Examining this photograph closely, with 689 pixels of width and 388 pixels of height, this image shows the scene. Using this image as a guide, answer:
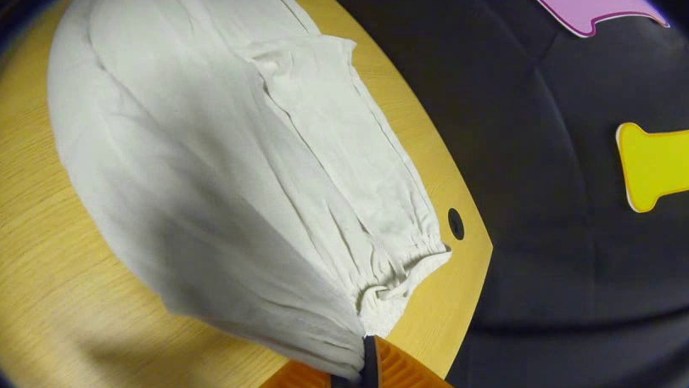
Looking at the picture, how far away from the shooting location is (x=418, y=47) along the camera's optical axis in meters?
0.389

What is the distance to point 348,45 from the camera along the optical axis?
11.40 inches

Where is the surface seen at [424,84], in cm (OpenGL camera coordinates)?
(13.6, 21.9, -42.3)

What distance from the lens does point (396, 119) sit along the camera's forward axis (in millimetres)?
352

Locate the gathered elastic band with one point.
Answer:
[401, 265]

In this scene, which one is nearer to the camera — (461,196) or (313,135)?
(313,135)

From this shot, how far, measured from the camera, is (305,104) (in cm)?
22.8

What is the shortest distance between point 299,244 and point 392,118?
249mm

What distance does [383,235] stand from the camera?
22.2 centimetres

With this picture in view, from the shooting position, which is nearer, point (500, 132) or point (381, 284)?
point (381, 284)

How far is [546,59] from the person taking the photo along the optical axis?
26.4cm

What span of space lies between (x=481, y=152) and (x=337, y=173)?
0.316 metres

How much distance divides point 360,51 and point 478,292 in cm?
46.6

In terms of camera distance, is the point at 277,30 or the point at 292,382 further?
the point at 277,30

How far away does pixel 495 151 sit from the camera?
39.9 cm

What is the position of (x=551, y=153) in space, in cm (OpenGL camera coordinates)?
(31.9, 8.2, -33.0)

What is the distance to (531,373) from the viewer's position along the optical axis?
319 mm

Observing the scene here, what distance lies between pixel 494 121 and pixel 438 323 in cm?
34.7

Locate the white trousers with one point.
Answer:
(231, 164)
